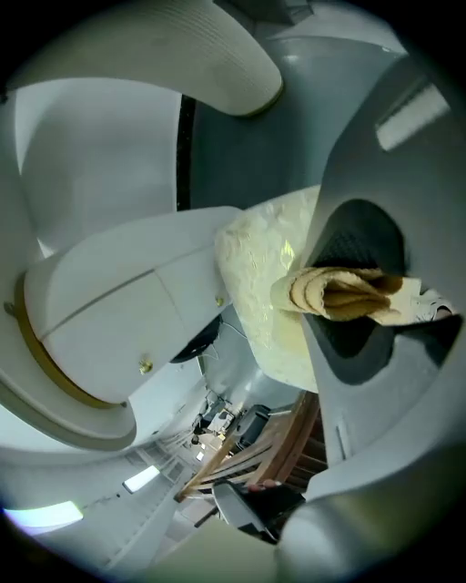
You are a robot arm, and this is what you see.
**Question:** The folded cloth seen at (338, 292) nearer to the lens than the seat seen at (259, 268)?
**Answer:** Yep

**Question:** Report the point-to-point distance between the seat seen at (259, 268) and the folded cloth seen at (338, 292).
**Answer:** In the real scene, the seat seen at (259, 268) and the folded cloth seen at (338, 292) are separated by 0.094 meters, point to point.

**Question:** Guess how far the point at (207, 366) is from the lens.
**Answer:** The depth at the point at (207, 366) is 2.246 meters.

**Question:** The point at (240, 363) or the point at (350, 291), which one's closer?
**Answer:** Of the point at (350, 291) and the point at (240, 363), the shallower in depth is the point at (350, 291).

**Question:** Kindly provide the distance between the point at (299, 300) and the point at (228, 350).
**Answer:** The estimated distance from the point at (228, 350) to the point at (299, 300) is 1.417 meters.

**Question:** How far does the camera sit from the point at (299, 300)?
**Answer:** The camera sees the point at (299, 300) at a depth of 0.086 meters.

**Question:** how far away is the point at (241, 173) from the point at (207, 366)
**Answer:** The real-world distance between the point at (207, 366) and the point at (241, 173) is approximately 2.597 meters.

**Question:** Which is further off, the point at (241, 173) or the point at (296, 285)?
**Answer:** Looking at the point at (241, 173) and the point at (296, 285), the one further back is the point at (241, 173).

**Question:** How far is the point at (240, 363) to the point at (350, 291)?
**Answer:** As the crow flies, the point at (240, 363) to the point at (350, 291) is 1.500 meters.

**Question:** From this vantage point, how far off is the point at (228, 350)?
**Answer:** The point at (228, 350) appears at a camera distance of 1.365 meters.

